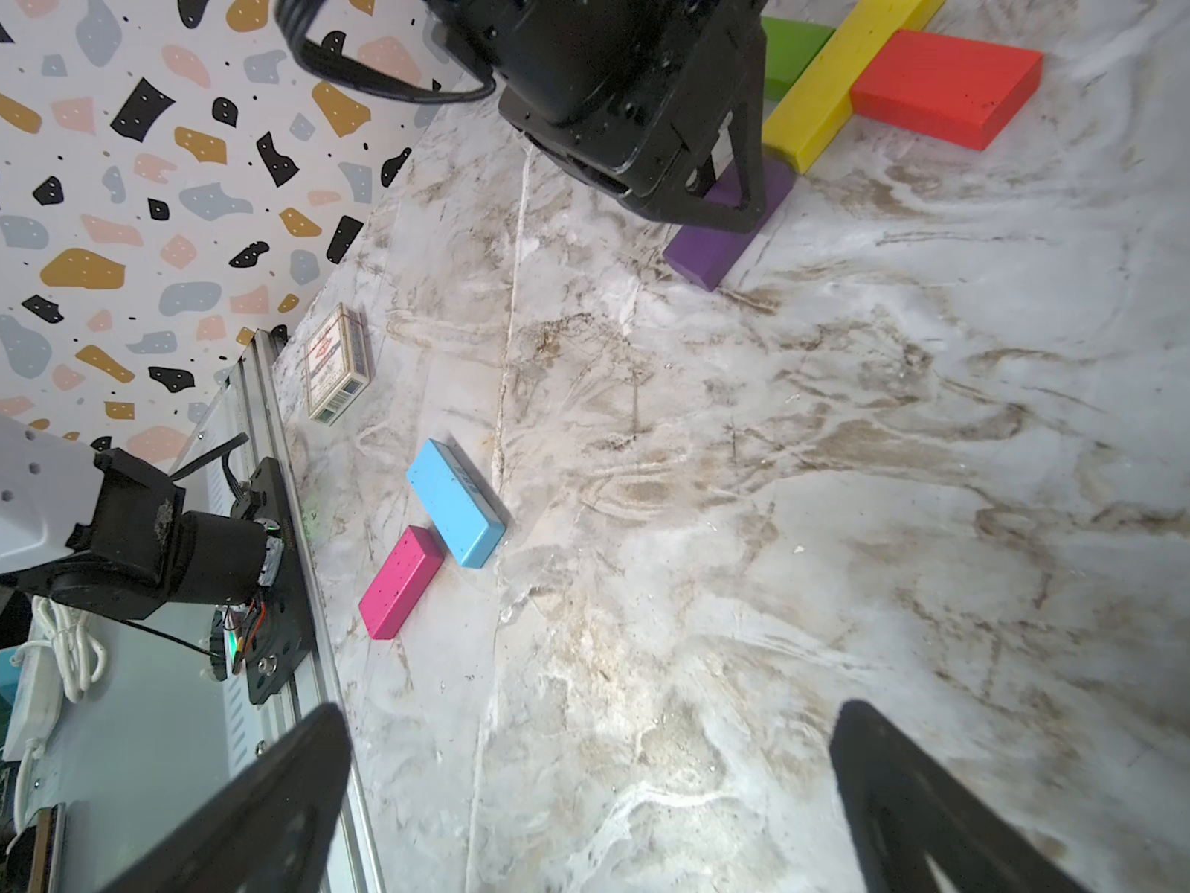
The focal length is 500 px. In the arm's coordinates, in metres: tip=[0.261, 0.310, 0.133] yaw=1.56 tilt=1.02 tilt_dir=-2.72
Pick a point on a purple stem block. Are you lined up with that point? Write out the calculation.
Purple stem block: pixel (700, 252)
Spot straight below the gripper: (773, 709)
Offset right in the picture ~ -0.002 m
Offset up in the picture ~ 0.185 m
Picture right, in the arm's axes = (cos(yaw), sin(yaw)) = (cos(1.56), sin(1.56)) = (0.011, 1.000)
Picture up, in the arm's axes = (-sin(yaw), cos(yaw)) = (-1.000, 0.011)
Move = offset right * picture right + offset up * picture up = -0.002 * (0.011, 1.000) + 0.185 * (-1.000, 0.011) = (-0.185, 0.000) m
Target = tip + move = (0.261, 0.310) + (-0.185, 0.000) = (0.076, 0.310) m
Length of the move = sqrt((-0.185)**2 + 0.000**2) = 0.185 m
Lined up (within 0.02 m)? 0.185 >= 0.02, so no
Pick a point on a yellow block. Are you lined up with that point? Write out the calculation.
Yellow block: pixel (809, 116)
Spot straight below the gripper: (773, 709)
Offset right in the picture ~ 0.055 m
Offset up in the picture ~ 0.231 m
Picture right, in the arm's axes = (cos(yaw), sin(yaw)) = (cos(1.56), sin(1.56)) = (0.011, 1.000)
Picture up, in the arm's axes = (-sin(yaw), cos(yaw)) = (-1.000, 0.011)
Move = offset right * picture right + offset up * picture up = 0.055 * (0.011, 1.000) + 0.231 * (-1.000, 0.011) = (-0.230, 0.058) m
Target = tip + move = (0.261, 0.310) + (-0.230, 0.058) = (0.031, 0.368) m
Length of the move = sqrt((-0.230)**2 + 0.058**2) = 0.237 m
Lined up (within 0.02 m)? 0.237 >= 0.02, so no
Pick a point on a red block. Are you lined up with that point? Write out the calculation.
Red block: pixel (938, 85)
Spot straight below the gripper: (773, 709)
Offset right in the picture ~ 0.101 m
Offset up in the picture ~ 0.212 m
Picture right, in the arm's axes = (cos(yaw), sin(yaw)) = (cos(1.56), sin(1.56)) = (0.011, 1.000)
Picture up, in the arm's axes = (-sin(yaw), cos(yaw)) = (-1.000, 0.011)
Move = offset right * picture right + offset up * picture up = 0.101 * (0.011, 1.000) + 0.212 * (-1.000, 0.011) = (-0.211, 0.103) m
Target = tip + move = (0.261, 0.310) + (-0.211, 0.103) = (0.050, 0.413) m
Length of the move = sqrt((-0.211)**2 + 0.103**2) = 0.235 m
Lined up (within 0.02 m)? 0.235 >= 0.02, so no
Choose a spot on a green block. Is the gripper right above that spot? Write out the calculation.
Green block: pixel (794, 39)
Spot straight below the gripper: (773, 709)
Offset right in the picture ~ 0.057 m
Offset up in the picture ~ 0.281 m
Picture right, in the arm's axes = (cos(yaw), sin(yaw)) = (cos(1.56), sin(1.56)) = (0.011, 1.000)
Picture up, in the arm's axes = (-sin(yaw), cos(yaw)) = (-1.000, 0.011)
Move = offset right * picture right + offset up * picture up = 0.057 * (0.011, 1.000) + 0.281 * (-1.000, 0.011) = (-0.280, 0.060) m
Target = tip + move = (0.261, 0.310) + (-0.280, 0.060) = (-0.019, 0.370) m
Length of the move = sqrt((-0.280)**2 + 0.060**2) = 0.286 m
Lined up (within 0.02 m)? 0.286 >= 0.02, so no
